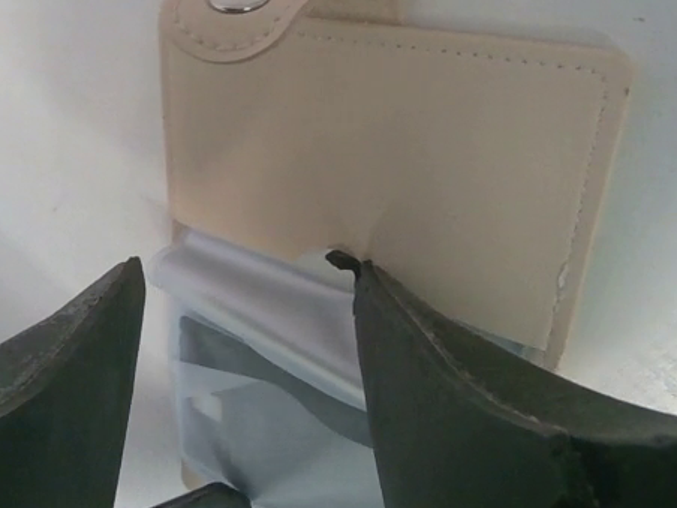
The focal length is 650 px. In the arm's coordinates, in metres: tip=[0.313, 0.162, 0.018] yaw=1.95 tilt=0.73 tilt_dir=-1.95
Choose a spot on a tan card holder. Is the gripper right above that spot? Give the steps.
Tan card holder: pixel (381, 140)
Where the gripper would land: (276, 253)
Error right in the image ≈ 0.025 m
Error up in the image ≈ 0.033 m
Image right, in the arm's axes = (cos(yaw), sin(yaw)) = (cos(1.95), sin(1.95)) = (-0.370, 0.929)
Image up, in the arm's axes = (-sin(yaw), cos(yaw)) = (-0.929, -0.370)
Move = error right * image right + error up * image up = 0.025 * (-0.370, 0.929) + 0.033 * (-0.929, -0.370) = (-0.040, 0.011) m
Target = tip + move = (0.313, 0.162) + (-0.040, 0.011) = (0.273, 0.173) m
Length of the move = sqrt((-0.040)^2 + 0.011^2) = 0.041 m
Lined up (within 0.02 m)? 0.041 >= 0.02, so no
